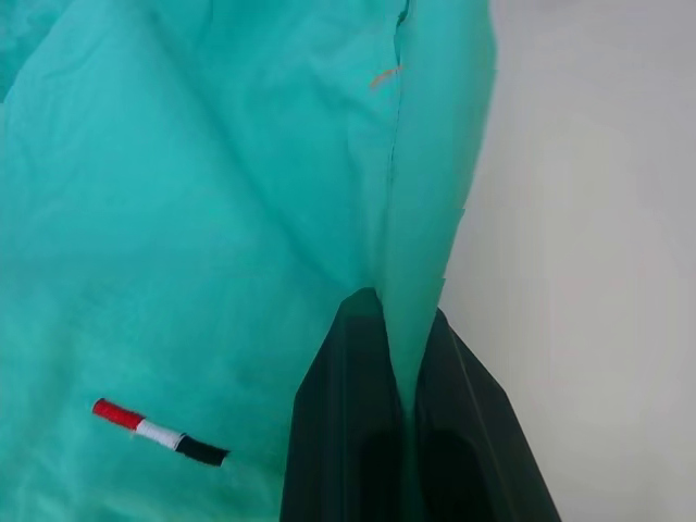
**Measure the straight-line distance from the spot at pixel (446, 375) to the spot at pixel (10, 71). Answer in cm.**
18.1 cm.

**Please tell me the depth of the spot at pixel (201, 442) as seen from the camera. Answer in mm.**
93 mm.

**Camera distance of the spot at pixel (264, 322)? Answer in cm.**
9.8 cm.

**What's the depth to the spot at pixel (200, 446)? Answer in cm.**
9.3 cm.

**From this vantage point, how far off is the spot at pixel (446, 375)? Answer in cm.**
6.5 cm.

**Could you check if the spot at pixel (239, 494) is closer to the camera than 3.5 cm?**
No.

